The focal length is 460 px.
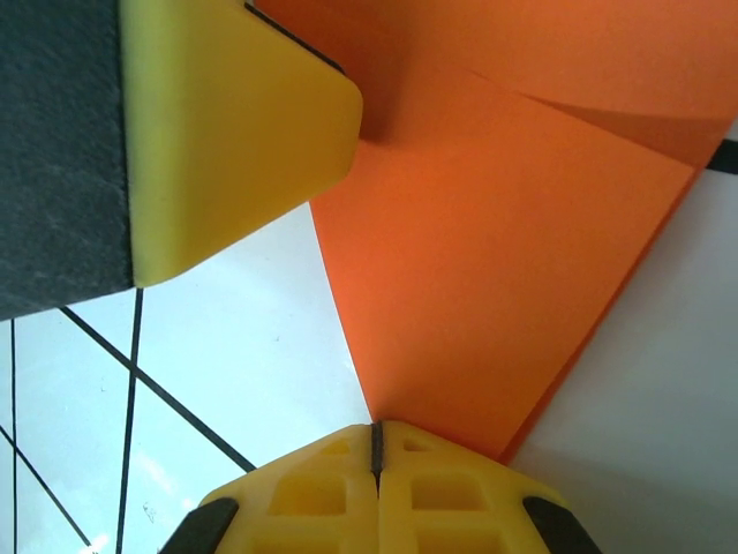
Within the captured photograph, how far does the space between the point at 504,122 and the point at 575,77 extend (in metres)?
0.011

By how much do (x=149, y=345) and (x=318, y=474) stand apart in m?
0.097

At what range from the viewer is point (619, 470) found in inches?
2.78

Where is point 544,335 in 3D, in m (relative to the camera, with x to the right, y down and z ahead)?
(0.028, 0.009, 0.072)

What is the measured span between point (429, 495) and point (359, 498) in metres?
0.014

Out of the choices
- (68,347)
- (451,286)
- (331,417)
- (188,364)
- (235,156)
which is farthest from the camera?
(68,347)

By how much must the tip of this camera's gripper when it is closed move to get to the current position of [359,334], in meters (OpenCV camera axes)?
(-0.004, -0.024, 0.001)

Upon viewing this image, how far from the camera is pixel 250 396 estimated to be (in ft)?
0.389

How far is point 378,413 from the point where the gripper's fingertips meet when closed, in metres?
0.007

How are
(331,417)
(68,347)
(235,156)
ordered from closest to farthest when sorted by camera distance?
(235,156) < (331,417) < (68,347)

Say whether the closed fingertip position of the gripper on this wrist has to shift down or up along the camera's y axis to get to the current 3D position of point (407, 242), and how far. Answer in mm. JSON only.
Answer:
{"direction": "up", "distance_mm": 42}

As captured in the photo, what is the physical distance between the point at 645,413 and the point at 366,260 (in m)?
0.053

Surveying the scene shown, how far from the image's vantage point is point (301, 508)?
7.2 cm

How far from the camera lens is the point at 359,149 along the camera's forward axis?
0.087 metres

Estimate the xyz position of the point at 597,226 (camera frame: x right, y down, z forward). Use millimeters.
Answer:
(33, -8, 66)

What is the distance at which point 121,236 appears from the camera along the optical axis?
0.051m

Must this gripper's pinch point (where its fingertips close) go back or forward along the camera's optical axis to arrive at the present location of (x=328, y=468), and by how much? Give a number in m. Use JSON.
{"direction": "back", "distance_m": 0.022}

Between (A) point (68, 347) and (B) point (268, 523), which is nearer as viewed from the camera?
(B) point (268, 523)

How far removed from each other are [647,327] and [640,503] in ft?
0.092

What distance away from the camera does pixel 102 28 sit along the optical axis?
0.136 ft

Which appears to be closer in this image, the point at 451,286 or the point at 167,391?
the point at 451,286

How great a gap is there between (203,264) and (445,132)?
76 millimetres

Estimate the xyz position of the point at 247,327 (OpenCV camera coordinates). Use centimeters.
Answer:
(-3.1, 1.1, 11.6)

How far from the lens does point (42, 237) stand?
0.049 m

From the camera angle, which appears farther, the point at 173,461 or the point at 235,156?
the point at 173,461

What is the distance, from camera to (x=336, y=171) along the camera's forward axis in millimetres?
74

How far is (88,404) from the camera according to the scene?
0.175 metres
